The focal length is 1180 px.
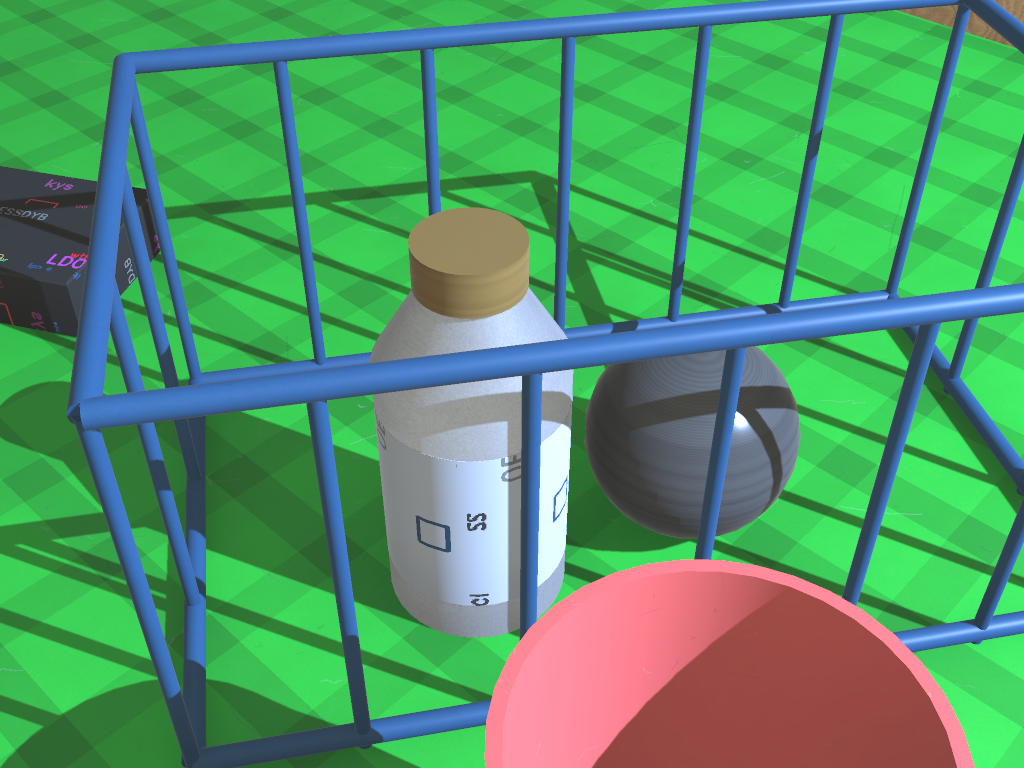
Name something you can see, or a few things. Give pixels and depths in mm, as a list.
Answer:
- ball (673, 438): 338 mm

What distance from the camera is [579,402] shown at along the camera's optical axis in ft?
1.42

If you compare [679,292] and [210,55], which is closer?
[210,55]

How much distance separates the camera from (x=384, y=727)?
1.048ft

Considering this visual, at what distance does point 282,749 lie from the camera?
1.034 feet

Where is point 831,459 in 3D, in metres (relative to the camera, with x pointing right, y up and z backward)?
(0.111, -0.026, -0.409)

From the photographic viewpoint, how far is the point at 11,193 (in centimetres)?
49.0

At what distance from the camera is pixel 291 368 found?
0.43 meters

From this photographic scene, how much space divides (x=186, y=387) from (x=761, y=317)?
0.395ft

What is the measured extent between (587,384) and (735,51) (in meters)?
0.30

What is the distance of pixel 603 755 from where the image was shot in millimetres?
253

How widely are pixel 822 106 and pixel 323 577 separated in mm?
231

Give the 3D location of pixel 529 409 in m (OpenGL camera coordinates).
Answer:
(0.004, -0.005, -0.253)

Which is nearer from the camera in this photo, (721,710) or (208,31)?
(721,710)

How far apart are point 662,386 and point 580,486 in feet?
0.23

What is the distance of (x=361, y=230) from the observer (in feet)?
1.70

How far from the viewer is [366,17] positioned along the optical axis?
688mm

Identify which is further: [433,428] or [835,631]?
[433,428]
